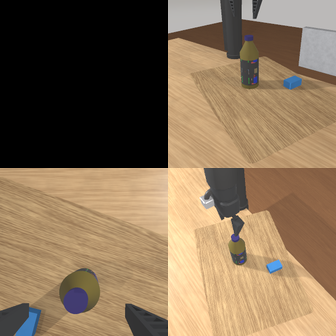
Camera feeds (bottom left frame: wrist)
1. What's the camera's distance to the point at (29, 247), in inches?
The point at (29, 247) has a depth from the camera of 15.0 in.
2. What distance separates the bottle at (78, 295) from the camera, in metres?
The bottle at (78, 295) sits 0.181 m from the camera.
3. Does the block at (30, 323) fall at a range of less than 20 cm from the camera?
No.
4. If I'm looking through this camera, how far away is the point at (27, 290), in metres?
The point at (27, 290) appears at a camera distance of 0.374 m.
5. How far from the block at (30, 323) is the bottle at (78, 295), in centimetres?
The direct distance between the bottle at (78, 295) and the block at (30, 323) works out to 22.7 cm.
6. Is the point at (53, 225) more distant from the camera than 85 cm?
No.
